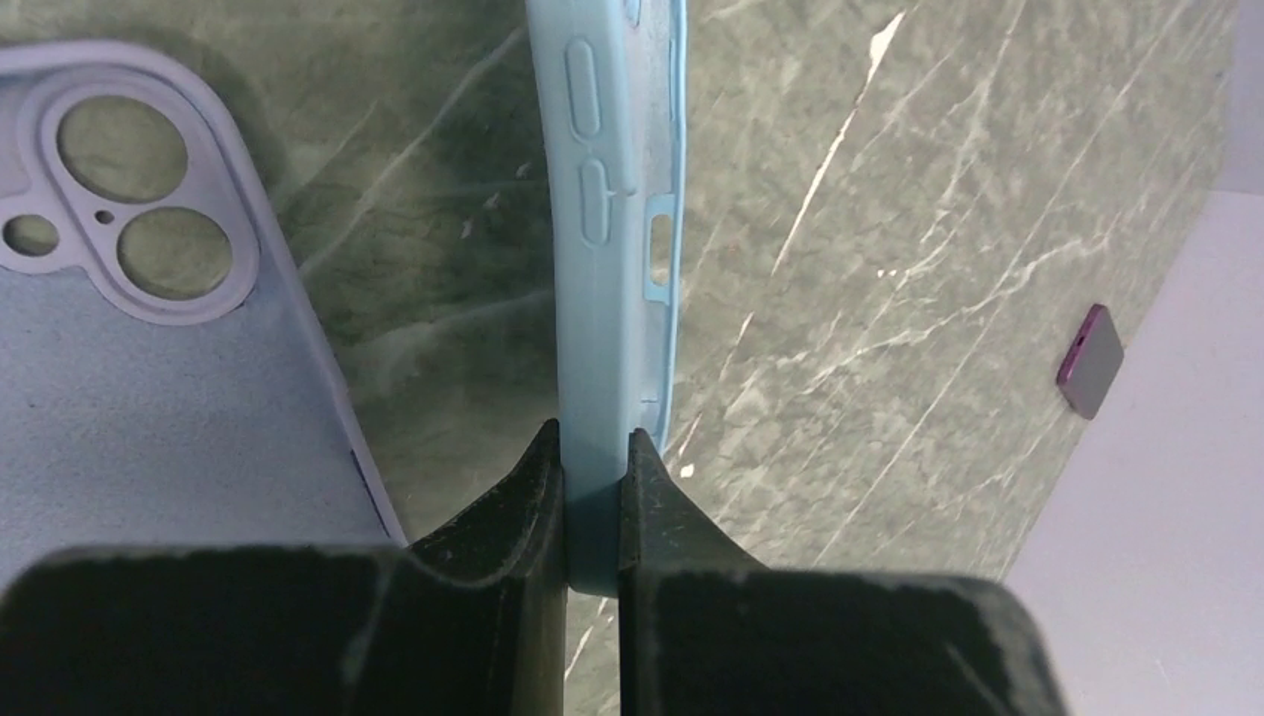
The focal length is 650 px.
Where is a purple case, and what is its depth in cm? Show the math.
Pixel: (1094, 357)
Endpoints: (1070, 406), (1113, 321)
Apparent size = sqrt((1113 - 1070)**2 + (406 - 321)**2) = 95 px
Actual size ~ 7.9 cm
Depth = focal length * actual size / apparent size = 650 * 7.9 / 95 = 54.1 cm
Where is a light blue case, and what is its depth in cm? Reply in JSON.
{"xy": [607, 44], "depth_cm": 8.5}
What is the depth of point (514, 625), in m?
0.067
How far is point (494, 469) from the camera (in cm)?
17.5
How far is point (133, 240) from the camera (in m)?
0.105
